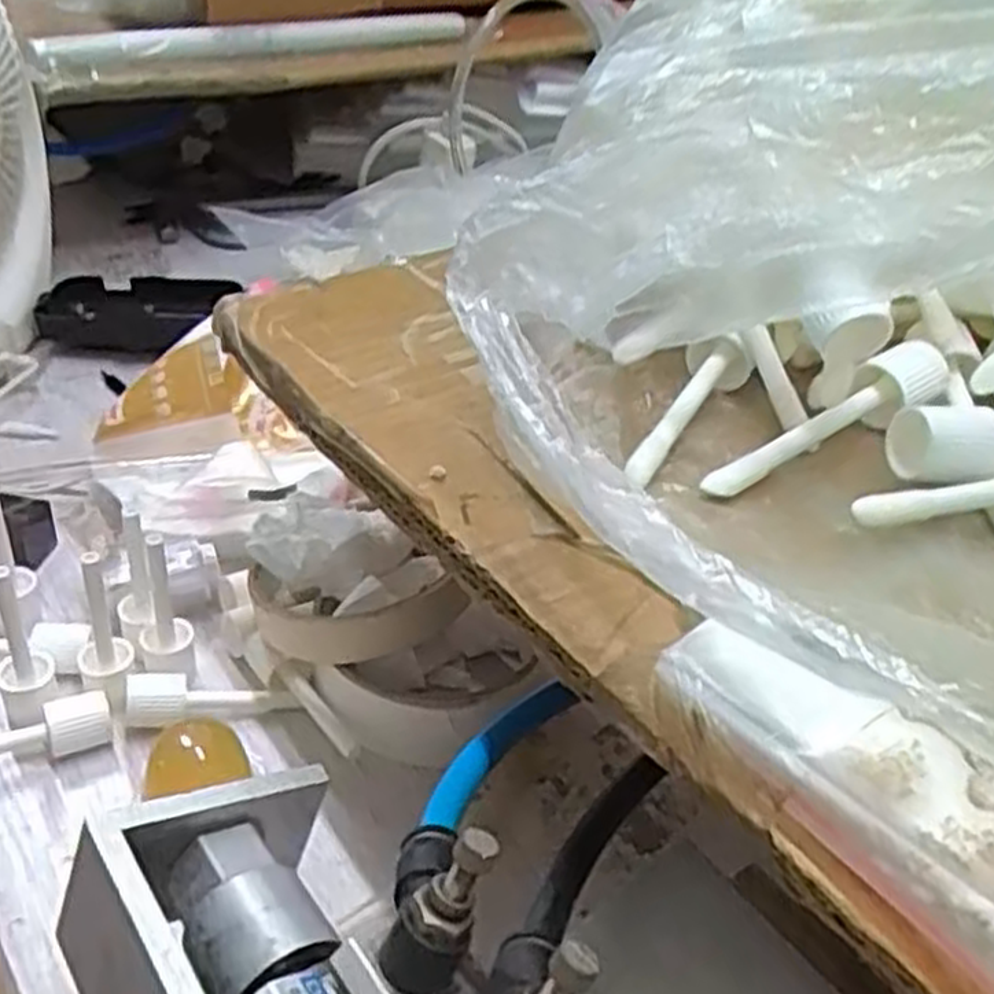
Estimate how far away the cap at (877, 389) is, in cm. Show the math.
Edges: (700, 485), (946, 361)
True size ≈ 7.1 cm
Apparent size = √((946 − 700)² + (485 − 361)²) = 275 px
Focal length ≈ 1030 px
Distance = focal length × true size / apparent size = 1030 × 7.1 / 275 = 26.6 cm
